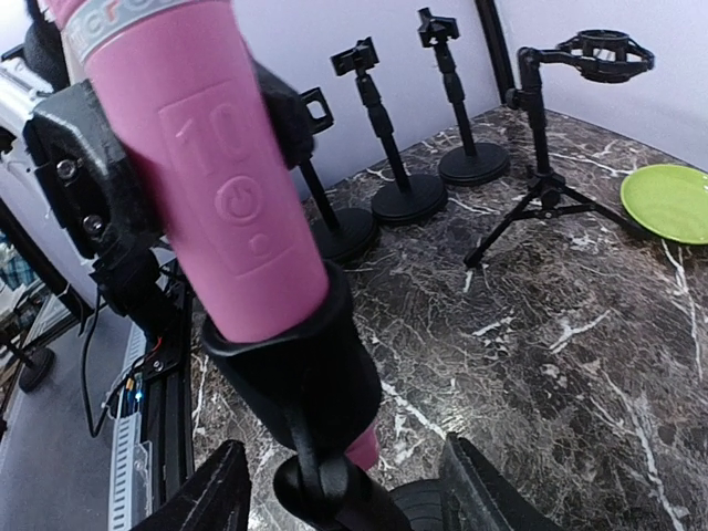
Input: In a depth image where larger numbers mean farther from the camera, which would have the smaller value, the pink microphone located at (168, 66) or the tripod located at (611, 69)?
Output: the pink microphone
Input: To nest the tripod located at (611, 69) onto the pink microphone located at (168, 66), which horizontal direction must the tripod located at (611, 69) move as the camera sees it: left or right?
Output: left
Input: If you cut the photo vertically between the tripod located at (611, 69) and the pink microphone located at (168, 66), would the pink microphone located at (168, 66) be on the left-hand piece?
Output: yes
